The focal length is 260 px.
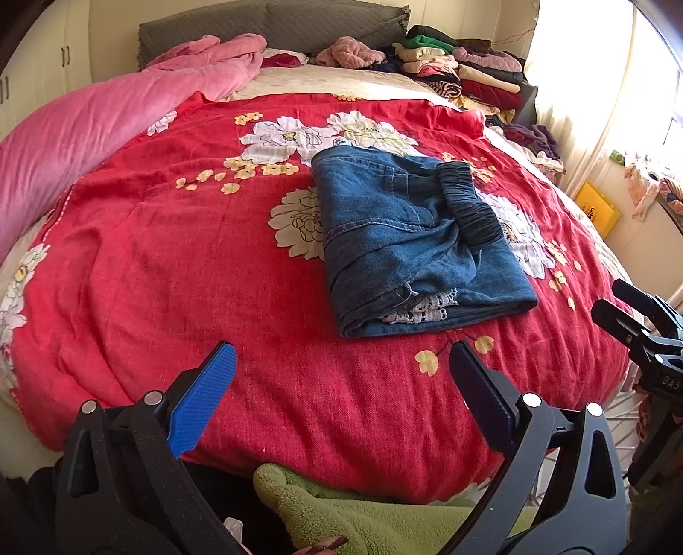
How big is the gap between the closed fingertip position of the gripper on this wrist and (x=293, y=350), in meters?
0.043

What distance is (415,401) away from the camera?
5.89 inches

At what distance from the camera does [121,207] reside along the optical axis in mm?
235

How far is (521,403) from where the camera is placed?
0.199 ft

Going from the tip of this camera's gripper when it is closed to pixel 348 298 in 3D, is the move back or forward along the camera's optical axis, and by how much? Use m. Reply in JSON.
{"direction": "forward", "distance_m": 0.023}

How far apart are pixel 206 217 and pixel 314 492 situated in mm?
246

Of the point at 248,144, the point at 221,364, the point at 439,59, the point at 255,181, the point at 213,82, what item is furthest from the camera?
the point at 439,59

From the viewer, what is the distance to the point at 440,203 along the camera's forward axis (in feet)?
0.681

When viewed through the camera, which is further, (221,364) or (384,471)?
(384,471)

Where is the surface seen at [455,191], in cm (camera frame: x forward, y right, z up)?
(20.4, 9.8, 7.0)

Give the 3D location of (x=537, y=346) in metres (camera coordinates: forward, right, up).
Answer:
(0.177, 0.172, -0.064)

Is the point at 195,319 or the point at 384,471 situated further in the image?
the point at 195,319

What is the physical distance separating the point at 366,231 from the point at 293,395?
0.110 meters

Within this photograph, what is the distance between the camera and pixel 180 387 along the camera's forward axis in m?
0.071

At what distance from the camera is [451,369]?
0.343 ft

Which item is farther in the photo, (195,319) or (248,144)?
(248,144)

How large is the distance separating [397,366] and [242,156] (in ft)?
1.002

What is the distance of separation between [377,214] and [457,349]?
4.21 inches

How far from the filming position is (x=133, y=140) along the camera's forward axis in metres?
0.366

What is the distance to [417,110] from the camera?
0.480 m

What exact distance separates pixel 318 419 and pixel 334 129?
0.398 meters

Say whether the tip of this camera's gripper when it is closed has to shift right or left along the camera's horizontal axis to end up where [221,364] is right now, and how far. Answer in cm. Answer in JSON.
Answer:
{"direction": "left", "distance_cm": 4.8}

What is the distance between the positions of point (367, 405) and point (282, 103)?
0.559 meters

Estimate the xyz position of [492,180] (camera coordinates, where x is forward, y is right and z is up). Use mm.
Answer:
(361, 249, 151)

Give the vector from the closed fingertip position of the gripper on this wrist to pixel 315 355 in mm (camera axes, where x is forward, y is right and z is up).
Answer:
(28, -16, -17)

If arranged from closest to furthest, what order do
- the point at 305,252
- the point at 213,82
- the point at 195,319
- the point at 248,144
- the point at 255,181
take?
the point at 195,319 < the point at 305,252 < the point at 255,181 < the point at 248,144 < the point at 213,82

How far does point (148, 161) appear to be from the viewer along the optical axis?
0.929 feet
